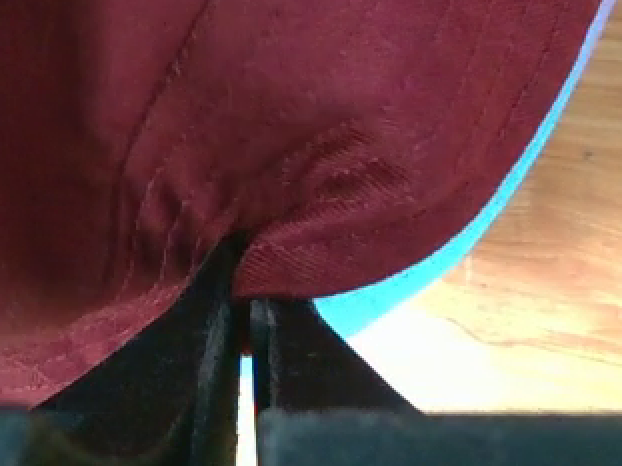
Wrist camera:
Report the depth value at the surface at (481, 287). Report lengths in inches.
11.1 inches
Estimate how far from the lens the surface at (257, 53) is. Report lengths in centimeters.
12.3 centimeters
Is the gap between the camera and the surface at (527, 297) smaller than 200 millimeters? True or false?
false
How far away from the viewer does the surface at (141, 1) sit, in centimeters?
12.4 centimeters
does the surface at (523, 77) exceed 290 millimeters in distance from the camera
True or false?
false
